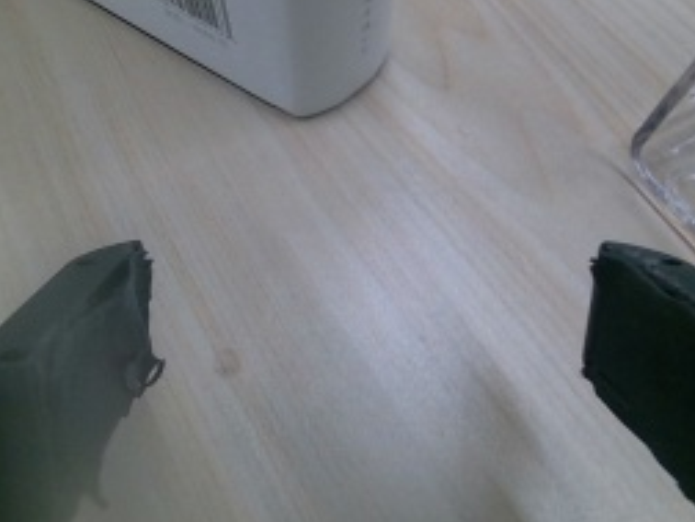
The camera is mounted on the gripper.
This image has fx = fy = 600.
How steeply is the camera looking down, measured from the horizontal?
66°

